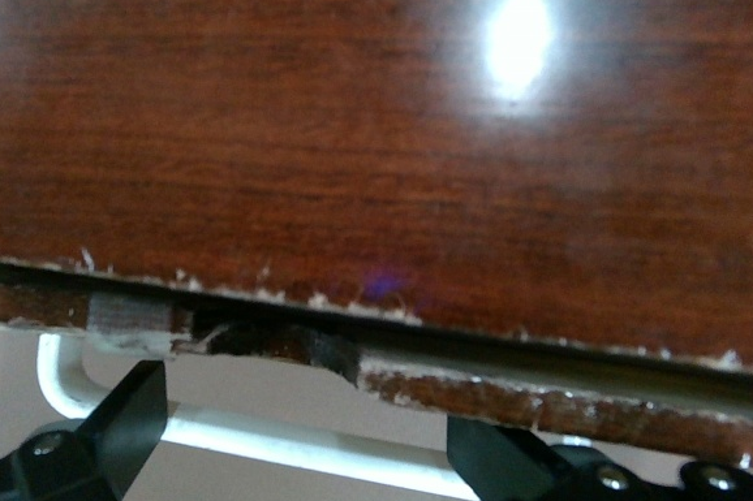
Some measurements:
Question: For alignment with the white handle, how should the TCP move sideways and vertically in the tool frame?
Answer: 1.1 in to the right and 0.7 in down should do it.

